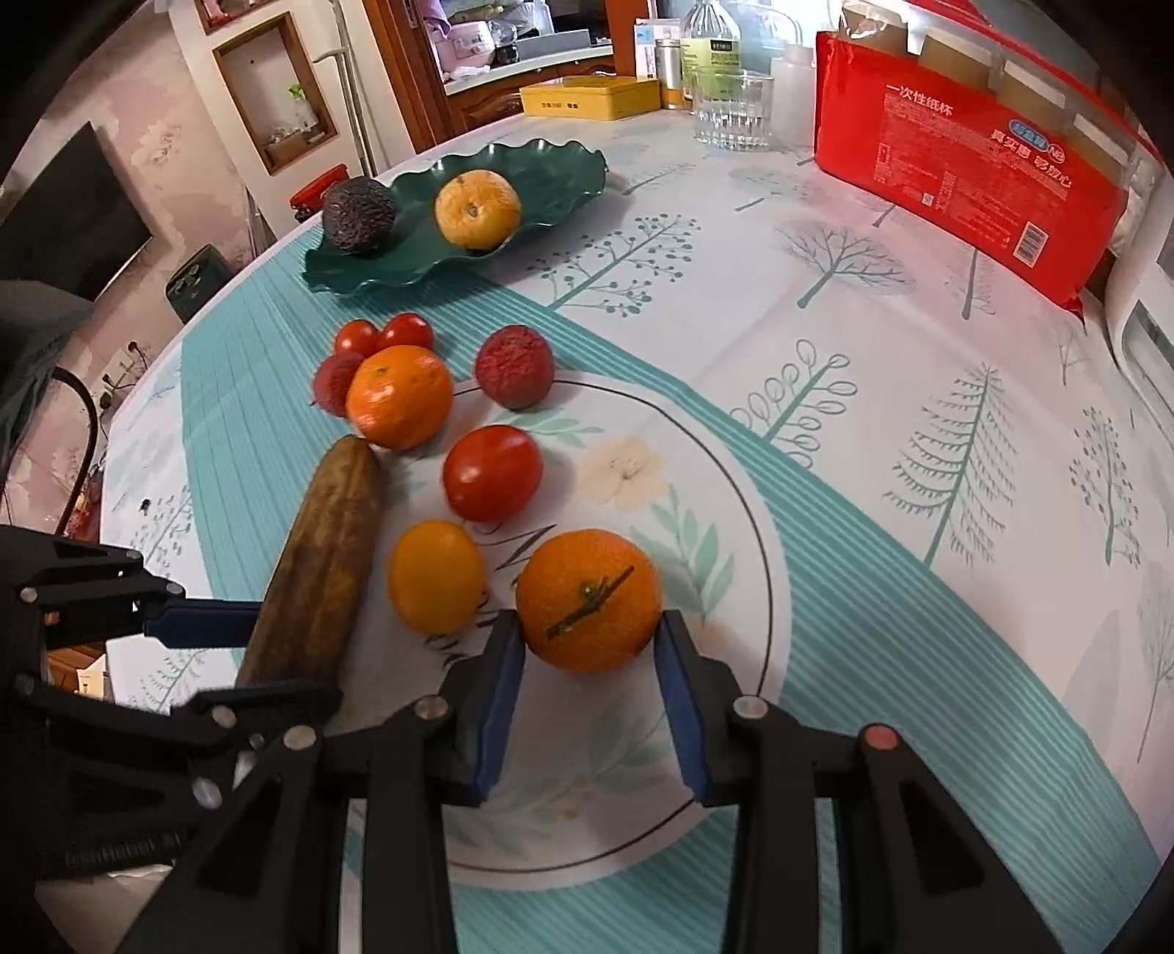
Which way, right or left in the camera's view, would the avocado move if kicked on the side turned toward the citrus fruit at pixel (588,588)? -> left
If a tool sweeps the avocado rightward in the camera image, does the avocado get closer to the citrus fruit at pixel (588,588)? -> yes
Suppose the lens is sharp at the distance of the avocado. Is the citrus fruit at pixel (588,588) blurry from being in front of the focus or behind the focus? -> in front of the focus
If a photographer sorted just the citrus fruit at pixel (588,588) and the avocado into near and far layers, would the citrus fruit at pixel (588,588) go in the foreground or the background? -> the foreground
